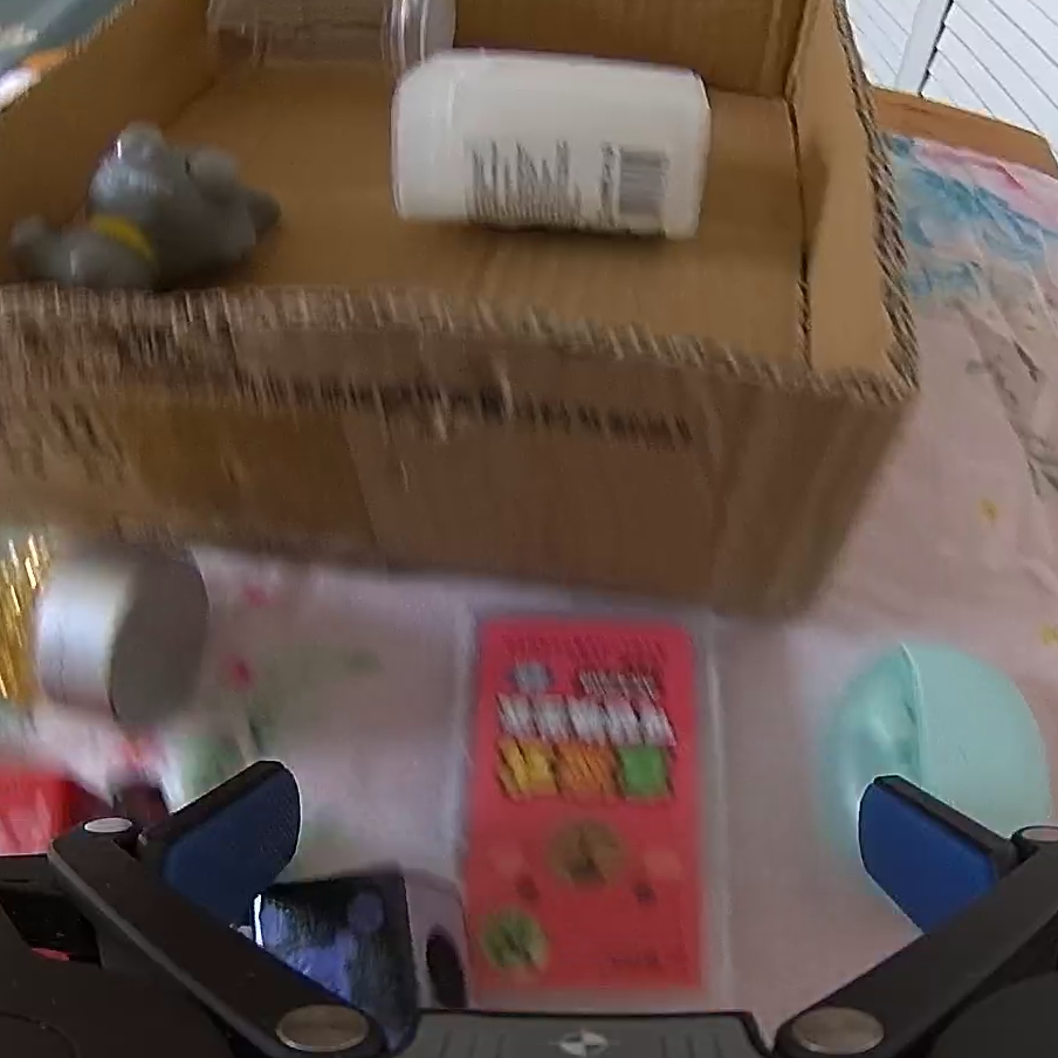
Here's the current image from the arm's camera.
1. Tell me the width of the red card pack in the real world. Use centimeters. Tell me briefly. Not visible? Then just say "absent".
Close to 4.5 centimeters.
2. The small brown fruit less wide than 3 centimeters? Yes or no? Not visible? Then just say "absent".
absent
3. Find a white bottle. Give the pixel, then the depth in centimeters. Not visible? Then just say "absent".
(x=549, y=144), 20.9 centimeters
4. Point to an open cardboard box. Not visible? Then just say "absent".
(x=496, y=464)
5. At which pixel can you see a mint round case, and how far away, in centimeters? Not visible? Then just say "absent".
(x=947, y=744), 16.3 centimeters
